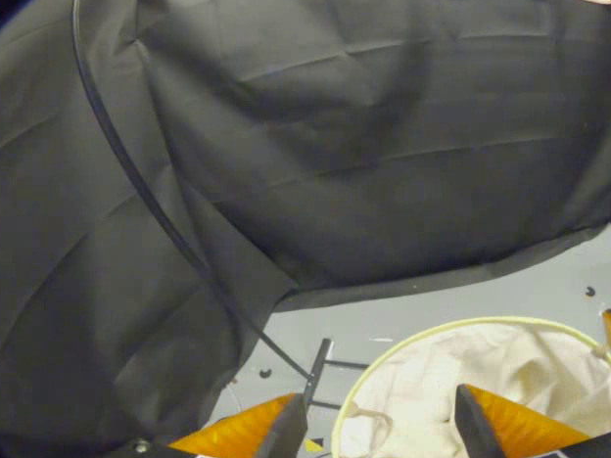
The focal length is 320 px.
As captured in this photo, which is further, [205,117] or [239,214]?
[239,214]

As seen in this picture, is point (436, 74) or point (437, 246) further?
point (437, 246)

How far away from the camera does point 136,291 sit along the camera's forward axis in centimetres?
83.4

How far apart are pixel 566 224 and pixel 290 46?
1103 millimetres

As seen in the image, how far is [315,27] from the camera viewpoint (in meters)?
0.61

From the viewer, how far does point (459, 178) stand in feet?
2.64

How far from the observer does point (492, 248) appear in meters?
0.95

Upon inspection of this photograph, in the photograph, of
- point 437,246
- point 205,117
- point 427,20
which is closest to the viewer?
point 427,20

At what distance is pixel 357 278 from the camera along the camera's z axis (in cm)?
116.7

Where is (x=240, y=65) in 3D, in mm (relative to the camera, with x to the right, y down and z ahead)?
(-194, -480, 707)

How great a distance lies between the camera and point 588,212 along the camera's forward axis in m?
0.77

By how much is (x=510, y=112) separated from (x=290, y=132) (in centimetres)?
59.3

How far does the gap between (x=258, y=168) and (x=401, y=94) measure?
0.47m

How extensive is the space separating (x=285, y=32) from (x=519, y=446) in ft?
2.86

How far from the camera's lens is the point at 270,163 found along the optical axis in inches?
35.18

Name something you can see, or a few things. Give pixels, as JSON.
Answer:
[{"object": "thin black rack pole", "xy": [142, 181]}, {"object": "cream garment", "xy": [406, 421]}, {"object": "round yellow-rimmed laundry hamper", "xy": [485, 327]}]

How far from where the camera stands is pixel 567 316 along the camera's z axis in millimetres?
689

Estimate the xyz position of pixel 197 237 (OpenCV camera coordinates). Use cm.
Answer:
(-36.4, 2.8, 100.5)
